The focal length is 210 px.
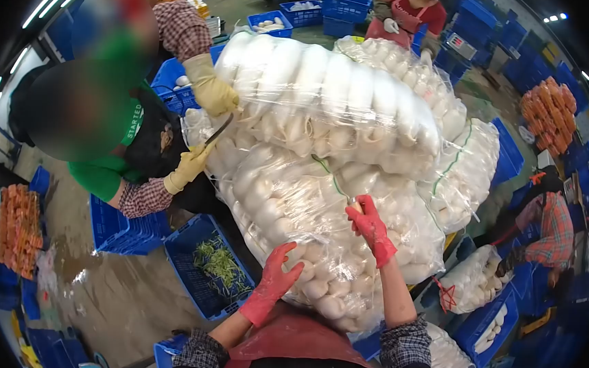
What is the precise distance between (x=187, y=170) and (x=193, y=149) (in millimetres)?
62

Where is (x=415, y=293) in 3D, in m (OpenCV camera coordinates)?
(0.921, 0.817, 1.245)

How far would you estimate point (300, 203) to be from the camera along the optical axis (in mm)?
595

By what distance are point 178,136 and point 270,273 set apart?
2.046 feet

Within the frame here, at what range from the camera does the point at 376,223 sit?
42.3 cm

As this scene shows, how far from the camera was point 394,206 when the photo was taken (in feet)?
1.988

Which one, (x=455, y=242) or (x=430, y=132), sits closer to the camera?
(x=430, y=132)

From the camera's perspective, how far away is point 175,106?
1.091 meters

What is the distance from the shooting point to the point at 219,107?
0.453 metres

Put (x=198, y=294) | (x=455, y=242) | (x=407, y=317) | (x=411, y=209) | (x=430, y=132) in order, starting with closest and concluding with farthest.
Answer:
(x=407, y=317)
(x=430, y=132)
(x=411, y=209)
(x=198, y=294)
(x=455, y=242)

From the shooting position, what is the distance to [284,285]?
1.355 ft

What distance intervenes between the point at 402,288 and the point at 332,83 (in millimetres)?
527

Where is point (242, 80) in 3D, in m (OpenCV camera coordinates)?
(-0.132, -0.268, 0.484)

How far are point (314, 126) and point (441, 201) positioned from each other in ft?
1.705

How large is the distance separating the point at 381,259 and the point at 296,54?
551 mm

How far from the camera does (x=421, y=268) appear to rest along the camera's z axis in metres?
0.507

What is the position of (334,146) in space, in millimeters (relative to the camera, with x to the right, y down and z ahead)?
(112, -106, 580)

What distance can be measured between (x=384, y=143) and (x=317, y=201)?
0.252m

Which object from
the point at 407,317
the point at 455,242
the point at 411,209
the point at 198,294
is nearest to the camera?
the point at 407,317

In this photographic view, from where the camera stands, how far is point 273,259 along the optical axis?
44.4cm

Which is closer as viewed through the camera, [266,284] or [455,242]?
[266,284]

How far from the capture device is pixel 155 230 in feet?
3.939

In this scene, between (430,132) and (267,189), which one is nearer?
(430,132)
